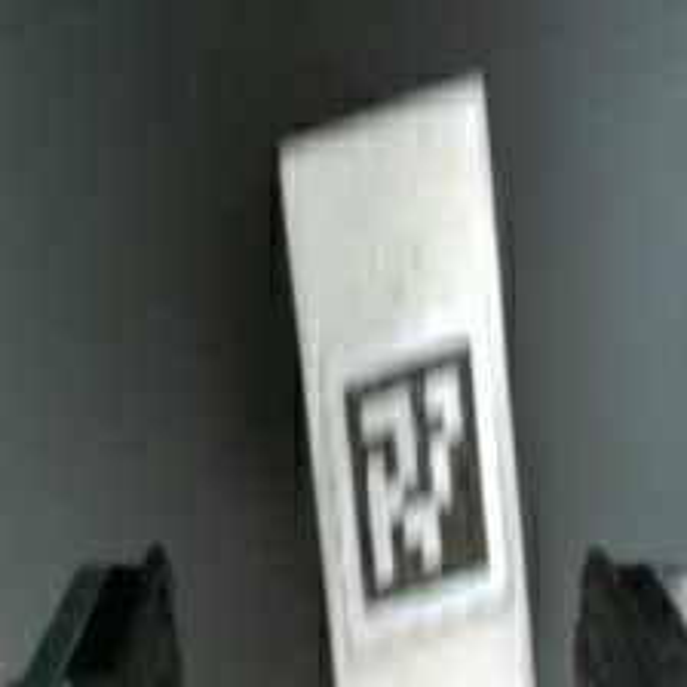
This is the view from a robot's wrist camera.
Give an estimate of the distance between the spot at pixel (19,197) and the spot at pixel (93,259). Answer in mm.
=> 19 millimetres or so.
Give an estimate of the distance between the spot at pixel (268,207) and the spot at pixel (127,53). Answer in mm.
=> 38 millimetres or so.
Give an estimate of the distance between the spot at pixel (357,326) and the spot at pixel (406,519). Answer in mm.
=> 22 millimetres or so.
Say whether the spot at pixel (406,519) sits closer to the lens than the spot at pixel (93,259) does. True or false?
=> True
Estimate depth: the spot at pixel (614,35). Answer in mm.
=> 112 millimetres from the camera.
